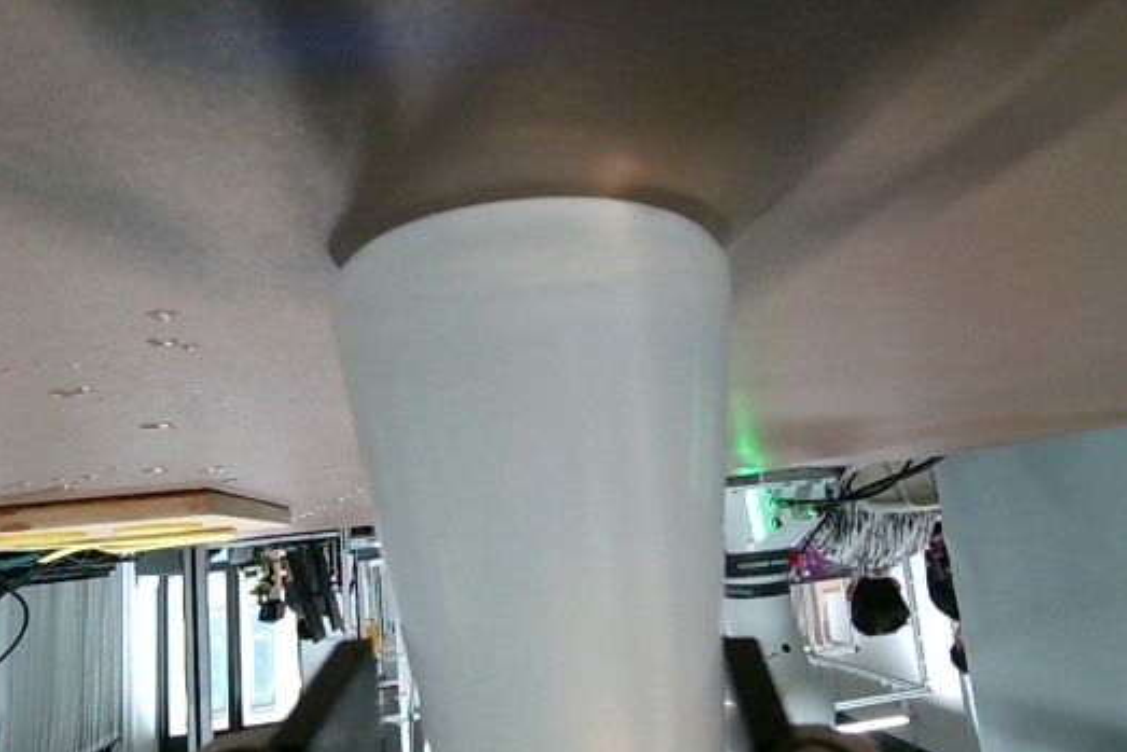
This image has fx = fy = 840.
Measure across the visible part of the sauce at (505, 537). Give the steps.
Actual span ~ 5.4 cm
Edges: (382, 537), (720, 537)
Apparent span = 720 - 382 = 338 px
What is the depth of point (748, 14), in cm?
8.2
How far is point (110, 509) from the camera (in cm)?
52.0
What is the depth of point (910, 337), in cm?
26.5
